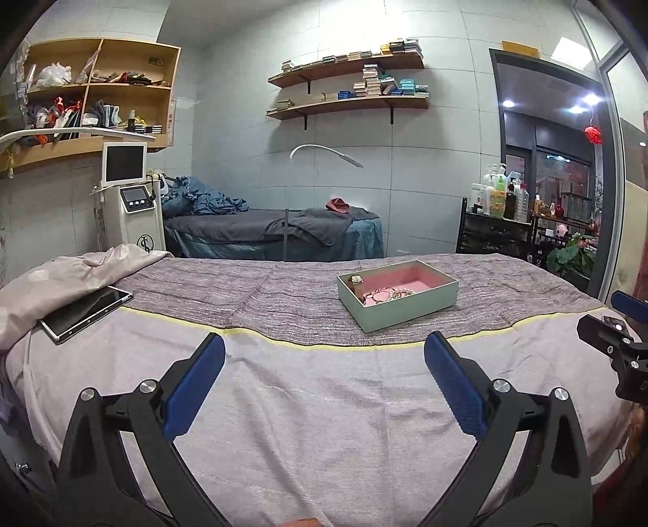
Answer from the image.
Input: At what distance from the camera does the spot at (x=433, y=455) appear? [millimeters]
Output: about 160 millimeters
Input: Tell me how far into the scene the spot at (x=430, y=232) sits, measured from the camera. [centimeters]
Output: about 151.0 centimeters
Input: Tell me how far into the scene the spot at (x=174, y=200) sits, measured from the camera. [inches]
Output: about 66.2 inches
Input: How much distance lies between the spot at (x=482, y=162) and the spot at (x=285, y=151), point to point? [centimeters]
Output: about 147.2 centimeters
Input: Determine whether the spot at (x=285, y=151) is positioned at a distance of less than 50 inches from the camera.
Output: no
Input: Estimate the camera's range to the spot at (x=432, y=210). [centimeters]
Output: about 146.7 centimeters
